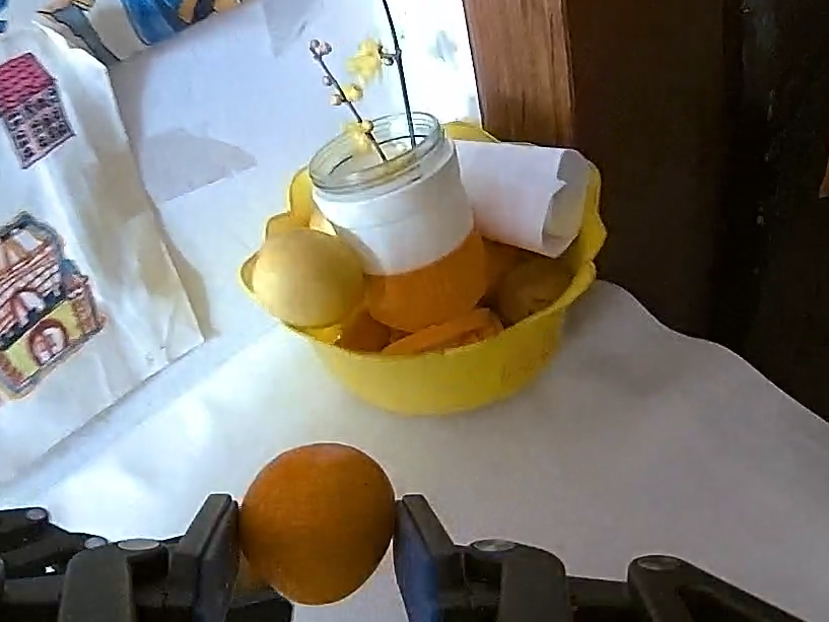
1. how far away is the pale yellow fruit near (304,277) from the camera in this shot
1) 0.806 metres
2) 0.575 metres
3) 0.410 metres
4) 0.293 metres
3) 0.410 metres
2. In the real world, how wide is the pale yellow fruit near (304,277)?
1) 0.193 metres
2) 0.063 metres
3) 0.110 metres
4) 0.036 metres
2) 0.063 metres
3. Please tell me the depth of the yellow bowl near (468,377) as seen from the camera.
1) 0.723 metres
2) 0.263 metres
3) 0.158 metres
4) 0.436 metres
4) 0.436 metres
